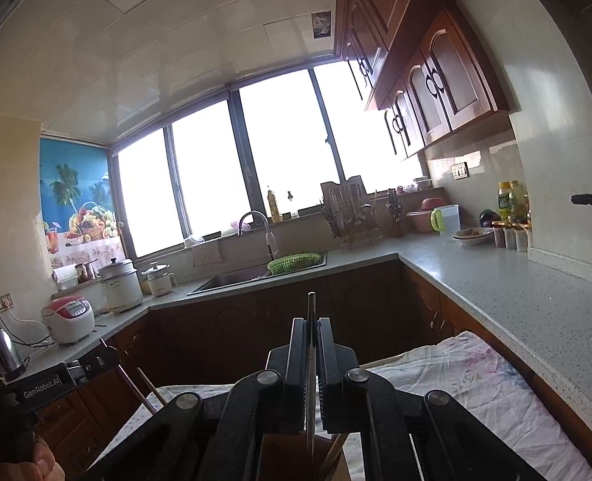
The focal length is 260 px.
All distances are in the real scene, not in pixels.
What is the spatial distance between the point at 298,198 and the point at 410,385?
1614 mm

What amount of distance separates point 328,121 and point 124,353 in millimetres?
1979

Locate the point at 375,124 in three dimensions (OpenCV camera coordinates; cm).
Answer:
(58.0, -88.1, 176.2)

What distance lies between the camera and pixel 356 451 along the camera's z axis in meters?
0.264

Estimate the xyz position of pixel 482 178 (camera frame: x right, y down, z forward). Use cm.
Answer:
(93.4, -33.3, 104.9)

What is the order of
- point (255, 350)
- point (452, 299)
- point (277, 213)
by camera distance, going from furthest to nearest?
point (277, 213) → point (255, 350) → point (452, 299)

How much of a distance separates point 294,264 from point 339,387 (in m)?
1.245

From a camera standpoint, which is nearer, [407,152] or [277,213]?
[407,152]

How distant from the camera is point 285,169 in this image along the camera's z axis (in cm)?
188.4

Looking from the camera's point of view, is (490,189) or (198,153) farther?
(198,153)

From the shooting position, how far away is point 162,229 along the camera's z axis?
6.760 ft

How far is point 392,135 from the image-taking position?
5.028 feet

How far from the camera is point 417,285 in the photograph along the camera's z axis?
0.910 meters

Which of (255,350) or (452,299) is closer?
(452,299)

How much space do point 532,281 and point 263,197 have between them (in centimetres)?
172.9

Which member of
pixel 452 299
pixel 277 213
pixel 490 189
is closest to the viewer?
pixel 452 299

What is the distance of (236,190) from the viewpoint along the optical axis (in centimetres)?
195.5

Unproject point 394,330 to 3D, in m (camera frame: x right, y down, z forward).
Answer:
(0.486, 0.439, 1.173)

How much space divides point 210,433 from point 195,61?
194.9cm

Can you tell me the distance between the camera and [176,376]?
4.498ft

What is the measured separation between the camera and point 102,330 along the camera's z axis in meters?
0.999

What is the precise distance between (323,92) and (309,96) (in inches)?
4.47

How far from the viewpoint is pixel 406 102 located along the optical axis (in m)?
1.149
